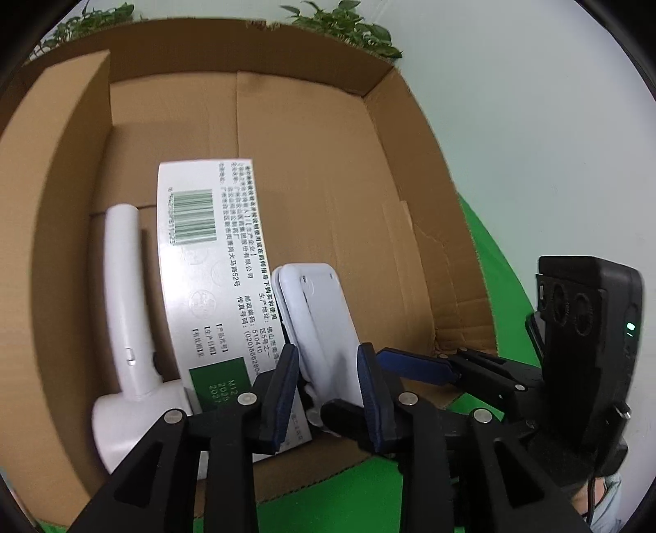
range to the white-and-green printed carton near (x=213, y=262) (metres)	0.120
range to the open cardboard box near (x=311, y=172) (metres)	0.202
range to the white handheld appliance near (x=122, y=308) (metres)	0.097
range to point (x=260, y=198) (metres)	0.176
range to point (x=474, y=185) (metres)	0.536
